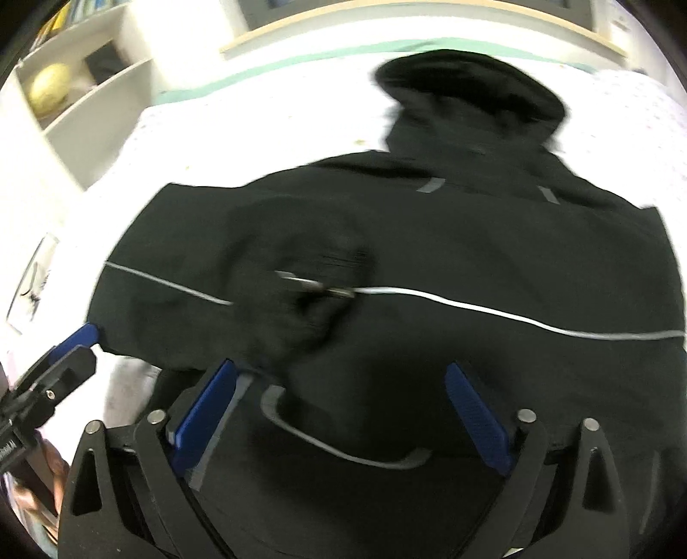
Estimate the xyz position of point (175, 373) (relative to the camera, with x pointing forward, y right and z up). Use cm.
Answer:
(16.2, -12.3, -6.5)

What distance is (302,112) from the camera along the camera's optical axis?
478 mm

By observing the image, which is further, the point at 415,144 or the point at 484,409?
the point at 415,144

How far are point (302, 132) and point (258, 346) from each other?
417 millimetres

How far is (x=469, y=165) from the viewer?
0.231 metres

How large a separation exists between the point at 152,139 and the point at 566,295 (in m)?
1.159

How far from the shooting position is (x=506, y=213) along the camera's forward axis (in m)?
0.199

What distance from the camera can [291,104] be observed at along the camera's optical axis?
51.4cm

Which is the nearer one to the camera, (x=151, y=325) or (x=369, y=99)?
(x=151, y=325)

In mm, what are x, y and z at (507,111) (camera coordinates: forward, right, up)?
(270, 251, 263)

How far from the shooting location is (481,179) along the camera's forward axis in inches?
8.84

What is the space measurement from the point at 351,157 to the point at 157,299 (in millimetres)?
239

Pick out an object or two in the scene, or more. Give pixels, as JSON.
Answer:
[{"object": "jacket", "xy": [472, 267]}, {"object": "cuff", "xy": [300, 284]}]

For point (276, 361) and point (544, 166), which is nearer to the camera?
point (276, 361)

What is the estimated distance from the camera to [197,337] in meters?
0.167

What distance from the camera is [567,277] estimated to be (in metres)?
0.161

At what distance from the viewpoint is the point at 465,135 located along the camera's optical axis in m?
0.250

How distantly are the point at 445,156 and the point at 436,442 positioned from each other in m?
0.258
